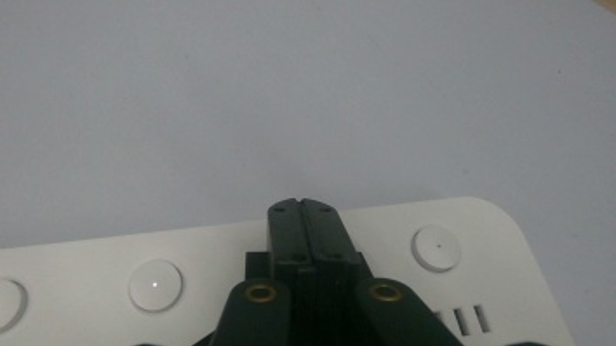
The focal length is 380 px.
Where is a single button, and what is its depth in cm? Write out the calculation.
Location: (437, 249)
Endpoints: (418, 230), (454, 267)
Apparent span = √((454 - 418)² + (267 - 230)²) = 52 px
Actual span ≈ 1.4 cm
Distance from the camera = focal length × actual span / apparent span = 380 × 1.4 / 52 = 10.2 cm
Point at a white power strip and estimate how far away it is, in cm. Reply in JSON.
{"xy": [176, 261], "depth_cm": 10.7}
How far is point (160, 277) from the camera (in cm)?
10.3
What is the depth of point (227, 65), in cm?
18.0
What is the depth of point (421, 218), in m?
0.12
